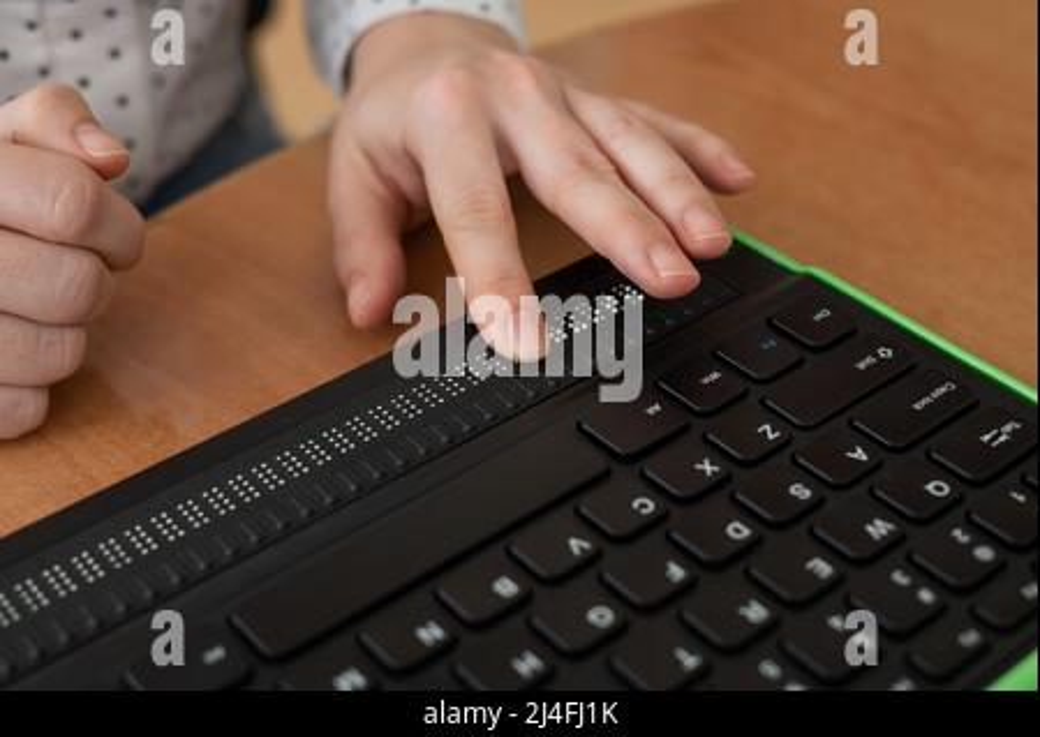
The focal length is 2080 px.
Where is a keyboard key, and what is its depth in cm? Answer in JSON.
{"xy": [424, 539], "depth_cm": 46.8}
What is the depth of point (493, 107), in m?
0.593
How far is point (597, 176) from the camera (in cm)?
56.2
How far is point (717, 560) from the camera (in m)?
0.458
